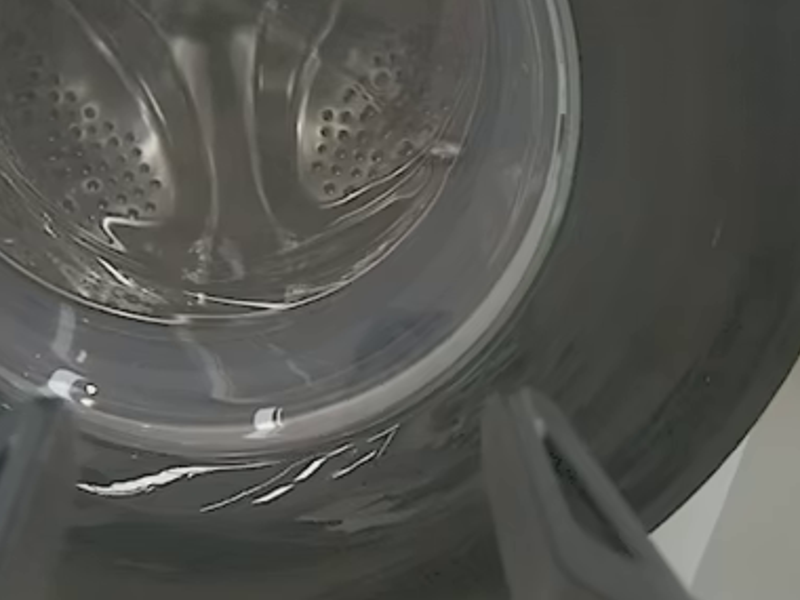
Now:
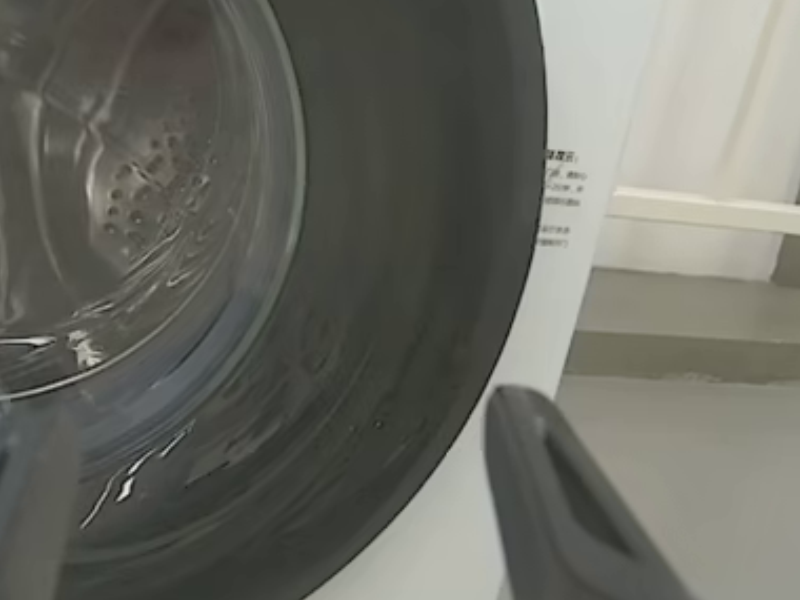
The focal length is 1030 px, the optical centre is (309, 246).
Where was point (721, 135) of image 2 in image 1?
out of view
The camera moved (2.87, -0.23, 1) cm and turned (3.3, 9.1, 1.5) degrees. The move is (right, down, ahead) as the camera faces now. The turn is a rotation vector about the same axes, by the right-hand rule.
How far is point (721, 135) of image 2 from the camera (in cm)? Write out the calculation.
In image 1: out of view, so can't triangulate
Depth by eye ~ 164.8 cm
